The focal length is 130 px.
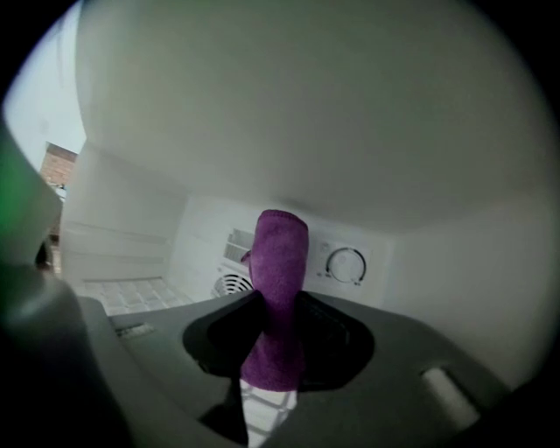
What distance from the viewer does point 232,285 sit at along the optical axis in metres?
0.165

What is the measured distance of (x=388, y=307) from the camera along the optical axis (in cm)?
11.3

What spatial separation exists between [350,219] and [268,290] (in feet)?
0.344

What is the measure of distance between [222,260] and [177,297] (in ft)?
0.430

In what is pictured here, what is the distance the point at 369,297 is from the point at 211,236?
23.8cm

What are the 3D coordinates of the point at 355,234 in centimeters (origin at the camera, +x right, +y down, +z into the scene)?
(8.7, 1.4, 14.2)

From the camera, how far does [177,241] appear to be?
0.729 feet

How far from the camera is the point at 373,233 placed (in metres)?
0.134

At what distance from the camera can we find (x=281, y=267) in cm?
9.8

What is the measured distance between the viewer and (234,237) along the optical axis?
0.188 meters

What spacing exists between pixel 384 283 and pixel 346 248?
0.063 meters

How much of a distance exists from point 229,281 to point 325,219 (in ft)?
0.498

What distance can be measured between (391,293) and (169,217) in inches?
14.35

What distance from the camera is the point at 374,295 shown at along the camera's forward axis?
0.405 feet

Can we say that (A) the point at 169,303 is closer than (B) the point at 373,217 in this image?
No

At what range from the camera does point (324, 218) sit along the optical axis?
0.150 meters

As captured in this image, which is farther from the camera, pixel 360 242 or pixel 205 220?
pixel 205 220

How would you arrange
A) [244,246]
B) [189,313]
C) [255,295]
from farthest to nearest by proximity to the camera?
[244,246] > [255,295] > [189,313]

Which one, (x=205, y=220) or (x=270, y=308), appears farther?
(x=205, y=220)

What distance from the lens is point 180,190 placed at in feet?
0.697

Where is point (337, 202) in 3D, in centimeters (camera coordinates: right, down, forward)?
(4.8, -1.7, 10.6)

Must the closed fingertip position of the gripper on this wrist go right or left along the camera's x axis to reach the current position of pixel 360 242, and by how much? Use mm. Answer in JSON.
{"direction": "right", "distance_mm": 99}

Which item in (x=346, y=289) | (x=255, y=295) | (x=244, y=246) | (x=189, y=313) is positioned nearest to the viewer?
(x=189, y=313)

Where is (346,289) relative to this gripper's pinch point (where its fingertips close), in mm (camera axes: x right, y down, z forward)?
(84, 24, 28)

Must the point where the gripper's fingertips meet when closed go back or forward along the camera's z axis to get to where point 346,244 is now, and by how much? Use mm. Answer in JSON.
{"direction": "forward", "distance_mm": 37}

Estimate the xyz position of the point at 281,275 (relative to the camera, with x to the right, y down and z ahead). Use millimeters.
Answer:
(0, 40, 96)

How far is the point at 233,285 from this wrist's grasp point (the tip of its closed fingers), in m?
0.088
